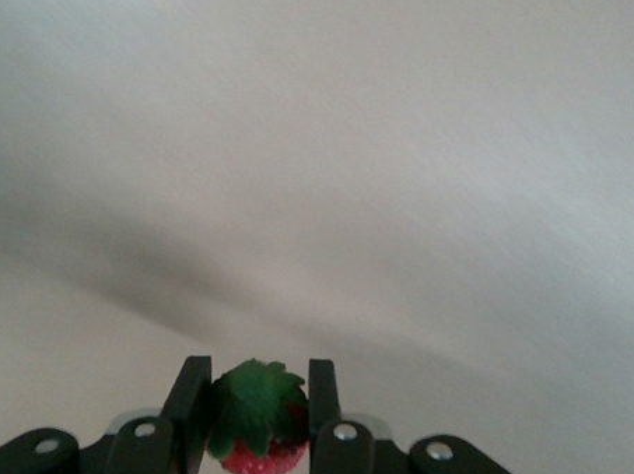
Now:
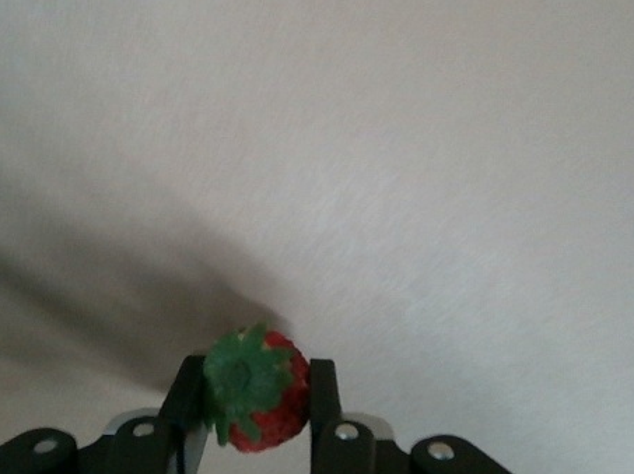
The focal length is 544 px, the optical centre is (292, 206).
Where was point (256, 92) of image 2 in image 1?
[558, 203]
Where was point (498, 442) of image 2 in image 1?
out of view
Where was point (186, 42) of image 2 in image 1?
[507, 185]
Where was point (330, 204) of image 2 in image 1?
[622, 263]
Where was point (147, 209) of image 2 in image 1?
[501, 294]
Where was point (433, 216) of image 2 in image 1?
out of view
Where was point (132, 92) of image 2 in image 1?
[479, 225]
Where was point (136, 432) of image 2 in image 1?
on the gripper
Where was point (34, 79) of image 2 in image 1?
[421, 233]
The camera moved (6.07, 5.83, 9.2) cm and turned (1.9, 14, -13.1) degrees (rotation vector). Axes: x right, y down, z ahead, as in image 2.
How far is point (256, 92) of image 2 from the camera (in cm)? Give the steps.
In image 1: (558, 203)
Lens distortion: small
With the camera's turn undone = (558, 203) rotated by (-1.9, -14, 13.1) degrees = (402, 262)
Shift in y = 262 - 92 = 170 px
Pixels from centre = 262 - 206 = 56 px
Depth = (focal length × move down - pixels from centre × move ahead) / shift = (544 × 5.83 - 56 × 9.2) / 170 = (3171.52 - 515.2) / 170 = 2656.32 / 170 = 15.6 cm
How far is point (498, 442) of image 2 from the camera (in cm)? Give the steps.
In image 1: out of view, so can't triangulate
Depth ≈ 19.3 cm
